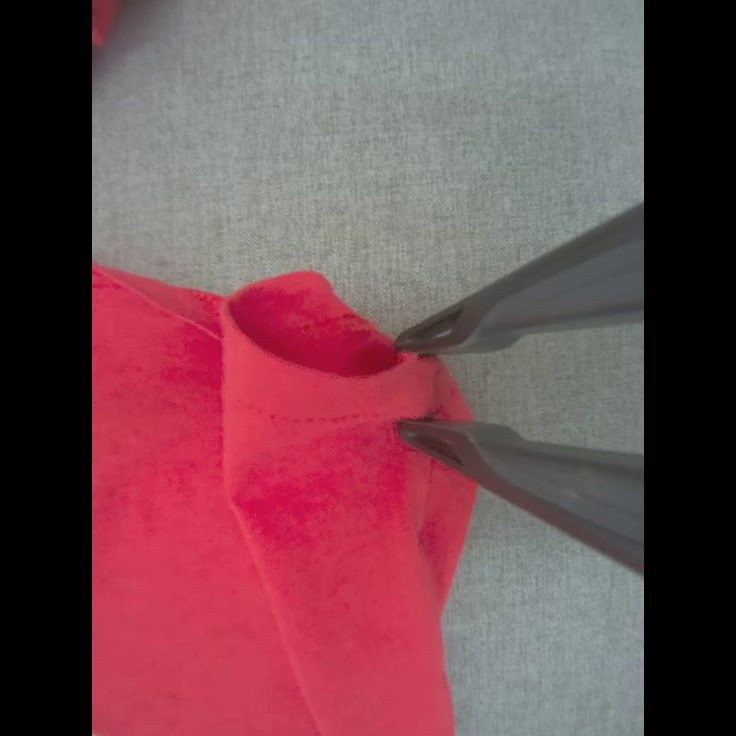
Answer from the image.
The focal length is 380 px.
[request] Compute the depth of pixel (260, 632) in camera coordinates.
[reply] I'd say 4.4in.
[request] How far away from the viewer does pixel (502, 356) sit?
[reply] It's 4.3in away.
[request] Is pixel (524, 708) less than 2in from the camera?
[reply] no
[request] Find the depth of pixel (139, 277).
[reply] 4.6in, roughly.
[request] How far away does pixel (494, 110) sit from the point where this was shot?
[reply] Somewhere near 4.4in.
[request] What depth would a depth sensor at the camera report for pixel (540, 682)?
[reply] 4.2in.
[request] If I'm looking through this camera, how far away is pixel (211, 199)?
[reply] Around 4.7in.
